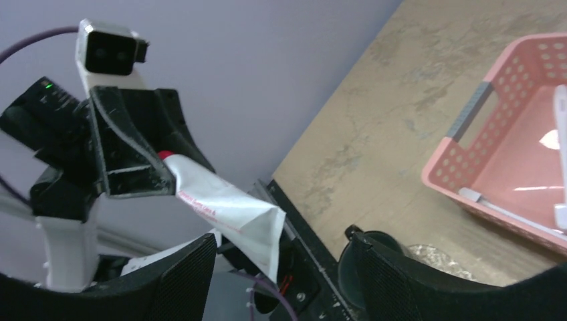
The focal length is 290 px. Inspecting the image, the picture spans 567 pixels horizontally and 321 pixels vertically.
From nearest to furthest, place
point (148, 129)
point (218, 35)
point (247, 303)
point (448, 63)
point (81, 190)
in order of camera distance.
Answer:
point (148, 129), point (81, 190), point (448, 63), point (247, 303), point (218, 35)

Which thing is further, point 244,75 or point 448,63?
point 244,75

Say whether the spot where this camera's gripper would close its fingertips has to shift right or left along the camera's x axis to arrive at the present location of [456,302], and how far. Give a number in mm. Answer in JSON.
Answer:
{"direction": "right", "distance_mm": 35}

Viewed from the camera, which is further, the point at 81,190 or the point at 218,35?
the point at 218,35

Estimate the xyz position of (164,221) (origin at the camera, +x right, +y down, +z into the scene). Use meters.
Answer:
(-0.320, 0.147, 0.748)

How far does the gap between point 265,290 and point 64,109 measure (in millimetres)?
439

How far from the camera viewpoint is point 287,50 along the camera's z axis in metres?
0.70

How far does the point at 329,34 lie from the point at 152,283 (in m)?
0.75

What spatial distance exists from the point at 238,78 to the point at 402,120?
37.8 cm

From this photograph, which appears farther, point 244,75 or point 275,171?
point 275,171

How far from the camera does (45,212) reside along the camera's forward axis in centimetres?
33.7

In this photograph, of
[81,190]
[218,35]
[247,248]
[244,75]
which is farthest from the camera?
[244,75]

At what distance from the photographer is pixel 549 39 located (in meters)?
0.31

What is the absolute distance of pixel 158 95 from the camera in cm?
28.6

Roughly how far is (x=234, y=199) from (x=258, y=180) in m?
0.62

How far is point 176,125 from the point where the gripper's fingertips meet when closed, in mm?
184

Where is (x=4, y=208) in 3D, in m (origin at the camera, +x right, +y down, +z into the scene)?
(-0.584, 0.092, 0.590)

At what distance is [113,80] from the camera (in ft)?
0.91

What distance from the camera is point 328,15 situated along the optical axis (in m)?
0.70

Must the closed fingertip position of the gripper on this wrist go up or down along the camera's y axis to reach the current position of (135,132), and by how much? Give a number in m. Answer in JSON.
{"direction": "up", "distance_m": 0.063}

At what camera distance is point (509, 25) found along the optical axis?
0.46m

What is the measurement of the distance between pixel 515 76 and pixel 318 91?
0.47m

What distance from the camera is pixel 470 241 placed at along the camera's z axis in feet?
1.14

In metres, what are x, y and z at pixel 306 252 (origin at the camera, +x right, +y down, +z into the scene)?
(0.033, 0.164, 0.539)

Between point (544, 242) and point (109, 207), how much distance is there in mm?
790

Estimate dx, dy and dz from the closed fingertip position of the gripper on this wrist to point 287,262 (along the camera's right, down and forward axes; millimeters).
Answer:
(0, 144, 385)

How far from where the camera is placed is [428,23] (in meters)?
0.61
